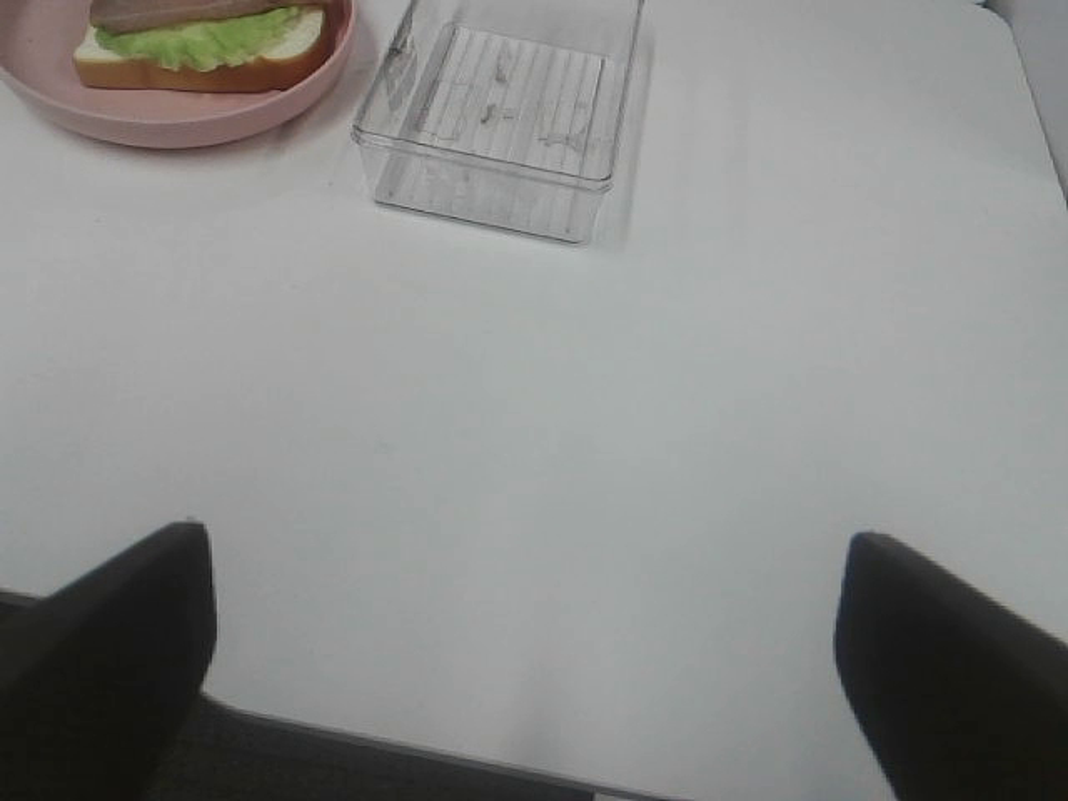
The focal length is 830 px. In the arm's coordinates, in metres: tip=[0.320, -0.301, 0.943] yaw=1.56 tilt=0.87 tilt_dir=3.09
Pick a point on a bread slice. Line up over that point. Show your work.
Bread slice: pixel (284, 65)
Where the gripper would land: (485, 736)
Error right in the image ≈ -0.121 m
Error up in the image ≈ 0.346 m
Image right, in the arm's axes = (cos(yaw), sin(yaw)) = (cos(1.56), sin(1.56)) = (0.011, 1.000)
Image up, in the arm's axes = (-sin(yaw), cos(yaw)) = (-1.000, 0.011)
Move = error right × image right + error up × image up = -0.121 × (0.011, 1.000) + 0.346 × (-1.000, 0.011) = (-0.347, -0.117) m
Target = tip + move = (0.320, -0.301) + (-0.347, -0.117) = (-0.027, -0.418) m
Distance to move = √((-0.347)² + (-0.117)²) = 0.366 m
Lined up before moving (within 0.02 m)? 0.366 ≥ 0.02, so no
